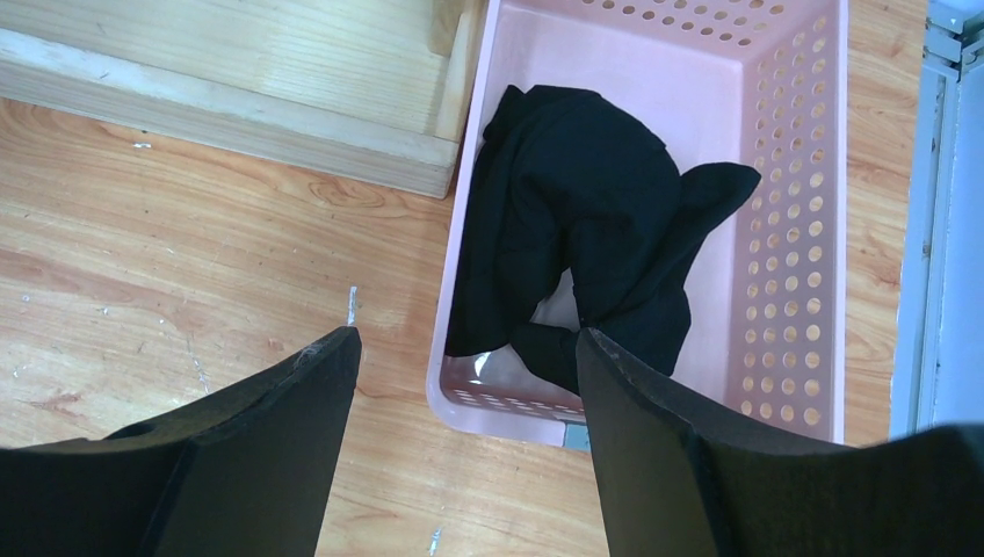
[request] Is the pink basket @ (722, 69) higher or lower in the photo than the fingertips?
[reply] Higher.
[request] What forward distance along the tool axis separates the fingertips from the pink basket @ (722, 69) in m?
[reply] About 0.275 m.
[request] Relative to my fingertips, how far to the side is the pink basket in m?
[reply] Right: 0.180 m.
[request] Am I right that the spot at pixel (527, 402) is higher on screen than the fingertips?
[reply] No.
